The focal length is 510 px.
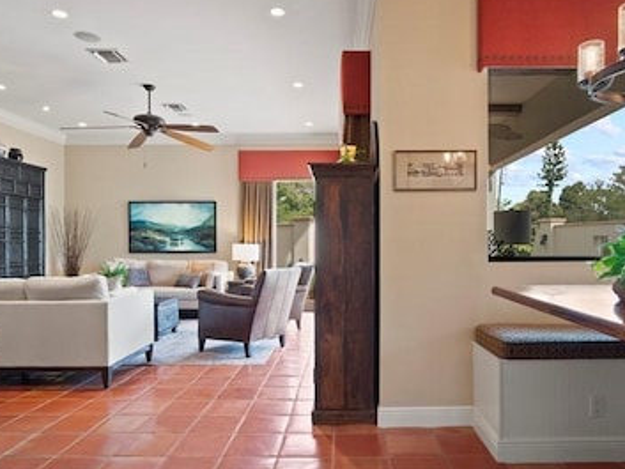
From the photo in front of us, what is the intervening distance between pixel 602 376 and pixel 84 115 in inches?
296

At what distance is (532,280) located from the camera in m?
3.08

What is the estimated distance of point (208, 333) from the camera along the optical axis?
17.1 ft

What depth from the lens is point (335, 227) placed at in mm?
3141

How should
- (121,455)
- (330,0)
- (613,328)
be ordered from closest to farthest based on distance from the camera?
(613,328), (121,455), (330,0)

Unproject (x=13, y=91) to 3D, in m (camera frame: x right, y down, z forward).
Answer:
(-3.66, -1.75, 6.51)

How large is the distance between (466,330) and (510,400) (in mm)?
598

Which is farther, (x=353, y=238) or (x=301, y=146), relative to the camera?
(x=301, y=146)

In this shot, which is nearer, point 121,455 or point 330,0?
point 121,455

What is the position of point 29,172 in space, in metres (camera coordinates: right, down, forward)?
(-3.99, -0.87, 7.45)

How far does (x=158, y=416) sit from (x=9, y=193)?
504cm

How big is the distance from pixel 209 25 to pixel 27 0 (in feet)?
4.49

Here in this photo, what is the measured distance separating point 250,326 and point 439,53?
312 cm

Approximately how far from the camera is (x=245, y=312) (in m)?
5.02

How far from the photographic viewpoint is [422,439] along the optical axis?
9.26 ft

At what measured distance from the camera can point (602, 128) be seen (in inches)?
122

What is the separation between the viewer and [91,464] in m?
2.57

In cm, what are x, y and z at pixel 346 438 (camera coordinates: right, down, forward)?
(20, 118, 288)

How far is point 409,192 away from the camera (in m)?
3.07

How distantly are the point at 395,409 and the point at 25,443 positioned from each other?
2113 mm

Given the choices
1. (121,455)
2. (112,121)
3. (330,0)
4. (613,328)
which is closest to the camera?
(613,328)

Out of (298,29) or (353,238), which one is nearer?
(353,238)

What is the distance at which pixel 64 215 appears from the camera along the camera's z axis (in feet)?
29.0
